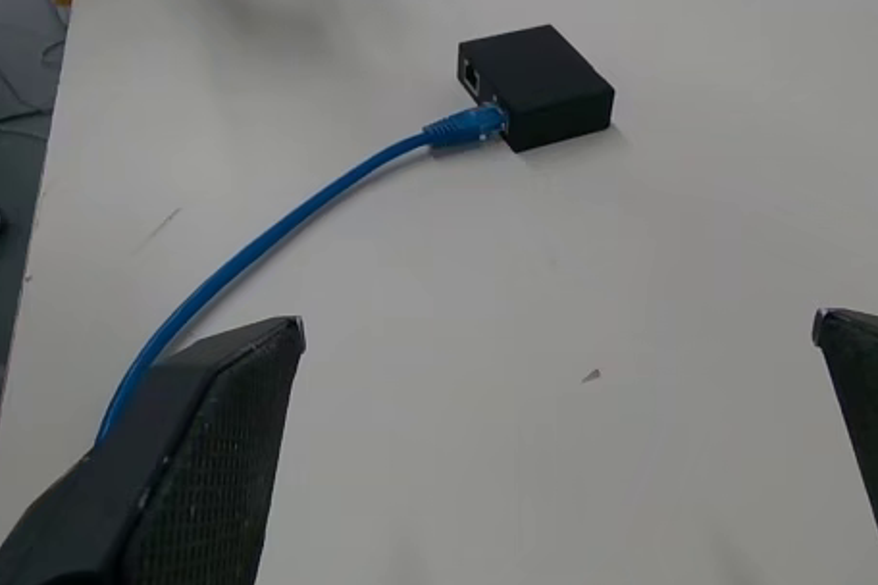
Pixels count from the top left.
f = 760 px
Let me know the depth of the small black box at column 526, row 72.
approximately 29.8 cm
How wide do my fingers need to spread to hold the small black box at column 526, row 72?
approximately 4.9 cm
